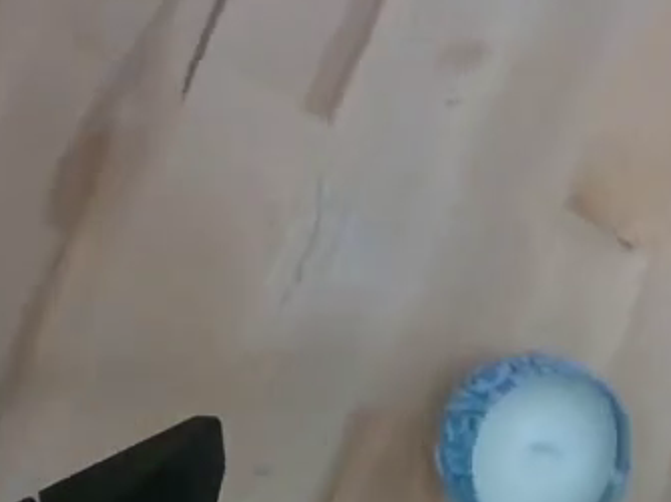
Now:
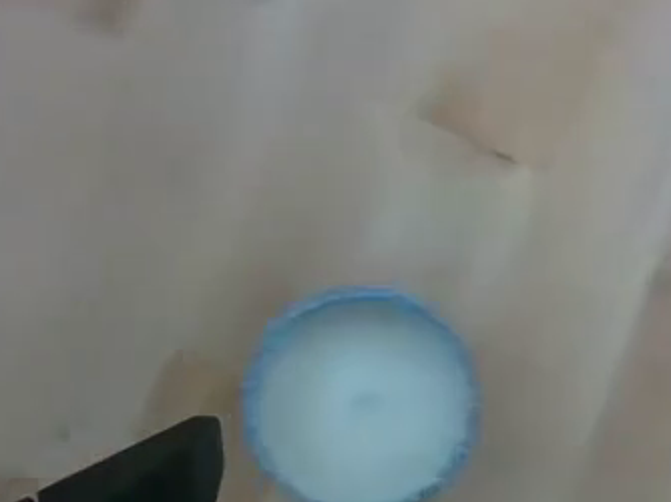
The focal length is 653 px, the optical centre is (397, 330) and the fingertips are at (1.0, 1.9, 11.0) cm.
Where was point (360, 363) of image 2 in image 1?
[543, 418]
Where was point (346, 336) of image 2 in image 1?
[536, 392]
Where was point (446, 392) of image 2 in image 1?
[602, 439]
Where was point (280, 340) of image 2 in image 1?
[488, 398]
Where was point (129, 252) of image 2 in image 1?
[329, 320]
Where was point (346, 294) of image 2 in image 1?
[519, 359]
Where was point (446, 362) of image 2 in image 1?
[605, 414]
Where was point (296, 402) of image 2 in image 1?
[495, 451]
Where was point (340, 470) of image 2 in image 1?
out of view
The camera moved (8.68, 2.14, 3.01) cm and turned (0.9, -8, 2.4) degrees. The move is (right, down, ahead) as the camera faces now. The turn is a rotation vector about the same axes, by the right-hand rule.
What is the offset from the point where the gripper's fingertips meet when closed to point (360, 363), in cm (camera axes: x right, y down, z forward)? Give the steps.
Same point in image 1: (543, 418)
Lens distortion: small
Corrected for the turn = (543, 418) rotated by (-0.9, 8, -2.4) degrees = (647, 424)
Shift in x = 647 - 360 = 287 px
Pixels from centre = 647 - 397 = 250 px
Depth = (focal length * move right - pixels from centre * move ahead) / shift = (653 * 8.68 - 250 * 3.01) / 287 = (5668.04 - 752.5) / 287 = 4915.54 / 287 = 17.1 cm
Right of the camera = (x - centre x) * depth / focal length = (360 - 397) * 17.1 / 653 = -1.0 cm
Down from the camera = (y - centre y) * depth / focal length = (363 - 330) * 17.1 / 653 = 0.9 cm
Offset = (right, down, depth) - fingertips = (-1.0, 0.9, 17.1) - (1.0, 1.9, 11.0) = (-2.0, -1.0, 6.1) cm
Between the fingers? no
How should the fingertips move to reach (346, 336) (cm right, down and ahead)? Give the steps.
Same point in image 1: (536, 392)
Lens distortion: small
Corrected for the turn = (536, 392) rotated by (-0.9, 8, -2.4) degrees = (638, 397)
Shift in x = 638 - 346 = 292 px
Pixels from centre = 638 - 397 = 241 px
Depth = (focal length * move right - pixels from centre * move ahead) / shift = (653 * 8.68 - 241 * 3.01) / 292 = (5668.04 - 725.41) / 292 = 4942.63 / 292 = 16.9 cm
Right of the camera = (x - centre x) * depth / focal length = (346 - 397) * 16.9 / 653 = -1.3 cm
Down from the camera = (y - centre y) * depth / focal length = (336 - 330) * 16.9 / 653 = 0.2 cm
Offset = (right, down, depth) - fingertips = (-1.3, 0.2, 16.9) - (1.0, 1.9, 11.0) = (-2.3, -1.7, 5.9) cm
Between the fingers? no
